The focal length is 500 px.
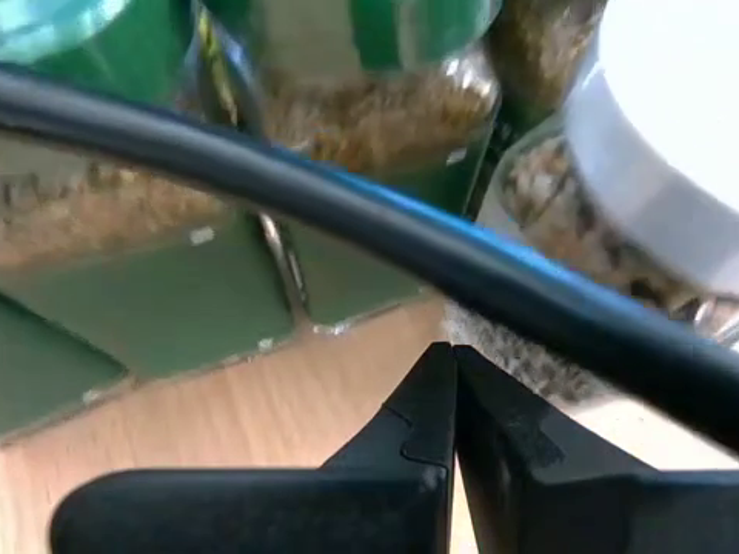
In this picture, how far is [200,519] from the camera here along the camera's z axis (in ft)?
0.119

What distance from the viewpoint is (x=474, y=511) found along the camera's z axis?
0.083 metres

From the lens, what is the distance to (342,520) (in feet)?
0.116

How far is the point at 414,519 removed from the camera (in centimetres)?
3.5

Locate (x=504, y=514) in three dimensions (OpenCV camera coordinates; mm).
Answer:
(18, 32, 66)

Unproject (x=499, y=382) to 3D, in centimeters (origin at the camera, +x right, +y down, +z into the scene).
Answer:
(2.2, 1.8, 8.3)

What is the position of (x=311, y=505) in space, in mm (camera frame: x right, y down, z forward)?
(-4, 16, 35)

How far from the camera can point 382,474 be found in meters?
0.035

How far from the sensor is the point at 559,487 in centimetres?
4.9

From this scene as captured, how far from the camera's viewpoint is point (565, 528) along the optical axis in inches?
1.83

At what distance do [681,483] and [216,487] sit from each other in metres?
0.033

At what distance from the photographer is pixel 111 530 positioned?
3.7 cm

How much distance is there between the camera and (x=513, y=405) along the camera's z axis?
0.242 ft
